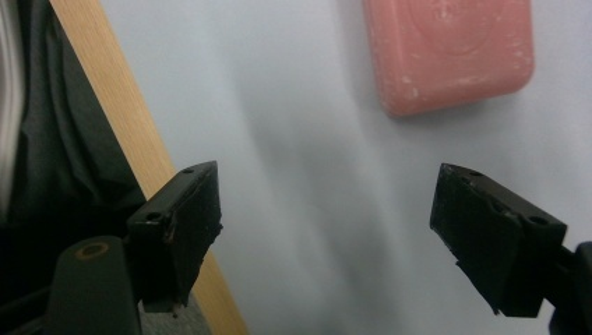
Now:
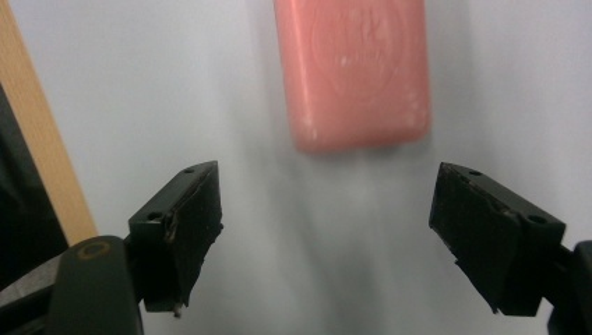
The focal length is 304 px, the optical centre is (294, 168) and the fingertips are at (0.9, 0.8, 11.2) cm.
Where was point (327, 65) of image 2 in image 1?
[426, 20]
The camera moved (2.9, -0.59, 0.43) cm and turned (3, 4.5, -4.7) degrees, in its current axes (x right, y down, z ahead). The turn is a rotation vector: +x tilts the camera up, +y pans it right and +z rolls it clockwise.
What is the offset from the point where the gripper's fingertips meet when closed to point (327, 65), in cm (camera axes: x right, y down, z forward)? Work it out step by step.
Match in image 1: (426, 20)
Lens distortion: small
Corrected for the turn = (426, 20) rotated by (-3, -4.5, 4.7) degrees = (406, 53)
Parallax in x = 406 − 327 = 79 px
Pixels from centre = 406 − 294 = 112 px
Depth = (focal length × move right − pixels from centre × move ahead) / parallax = (304 × 2.9 − 112 × 0.43) / 79 = (881.6 − 48.16) / 79 = 833.44 / 79 = 10.5 cm
Right of the camera = (x − centre x) × depth / focal length = (327 − 294) × 10.5 / 304 = 1.1 cm
Down from the camera = (y − centre y) × depth / focal length = (65 − 168) × 10.5 / 304 = -3.6 cm
Offset = (right, down, depth) − fingertips = (1.1, -3.6, 10.5) − (0.9, 0.8, 11.2) = (0.2, -4.4, -0.7) cm
Between the fingers? no
